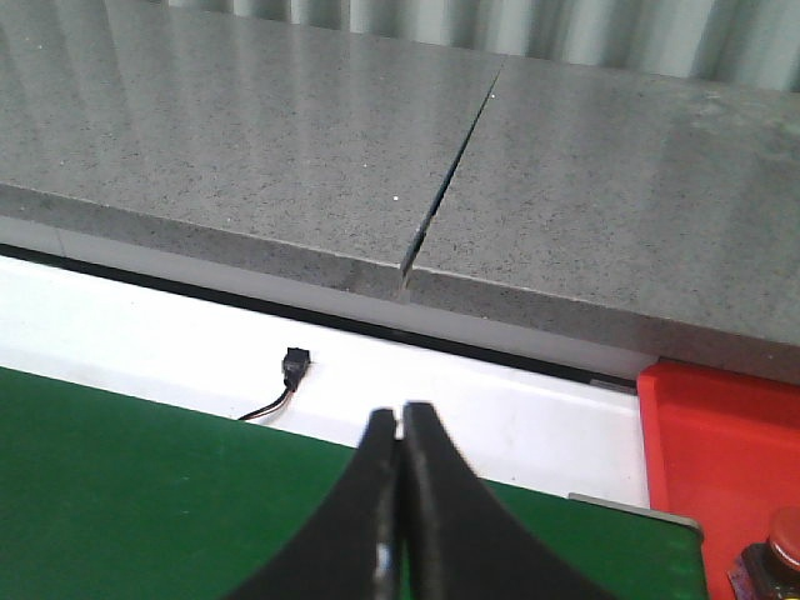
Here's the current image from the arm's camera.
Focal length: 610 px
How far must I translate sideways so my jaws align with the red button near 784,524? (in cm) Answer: 22.3 centimetres right
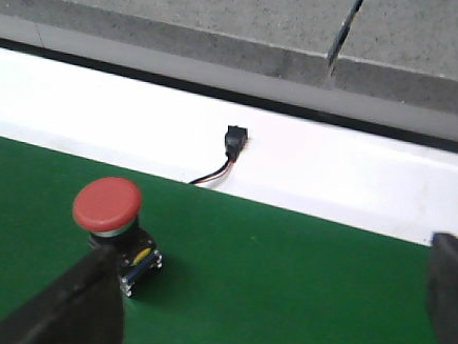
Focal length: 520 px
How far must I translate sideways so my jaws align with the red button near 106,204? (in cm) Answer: 9.1 centimetres left
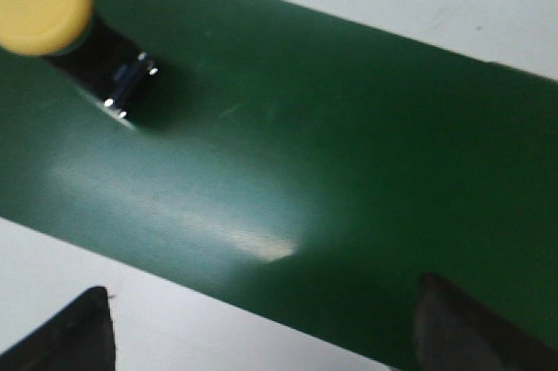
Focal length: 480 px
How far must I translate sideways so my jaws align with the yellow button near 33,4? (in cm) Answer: 7.4 centimetres left
